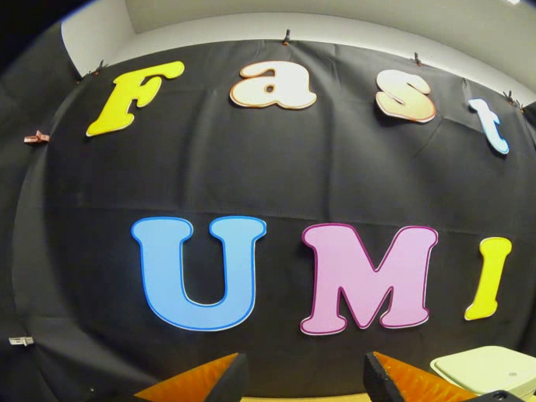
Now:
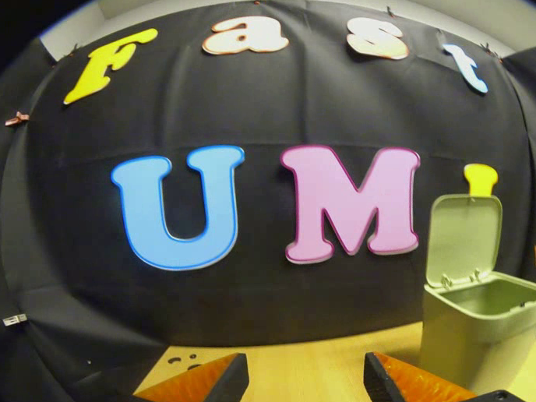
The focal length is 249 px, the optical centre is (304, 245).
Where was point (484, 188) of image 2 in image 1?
[498, 262]
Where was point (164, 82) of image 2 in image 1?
[190, 134]
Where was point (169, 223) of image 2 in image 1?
[188, 286]
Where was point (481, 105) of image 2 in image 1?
[501, 169]
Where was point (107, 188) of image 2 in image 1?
[126, 240]
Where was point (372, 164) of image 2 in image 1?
[391, 244]
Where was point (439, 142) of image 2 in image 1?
[458, 216]
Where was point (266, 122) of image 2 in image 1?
[290, 192]
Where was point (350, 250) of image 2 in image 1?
[363, 325]
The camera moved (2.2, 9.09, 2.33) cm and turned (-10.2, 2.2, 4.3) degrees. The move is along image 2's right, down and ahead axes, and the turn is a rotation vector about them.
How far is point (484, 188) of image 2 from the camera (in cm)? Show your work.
Same point in image 1: (498, 262)
Lens distortion: too large to triangulate
Estimated depth ≈ 61.3 cm
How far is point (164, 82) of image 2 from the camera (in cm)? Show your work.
Same point in image 1: (190, 134)
Lens distortion: too large to triangulate
Estimated depth ≈ 42.3 cm
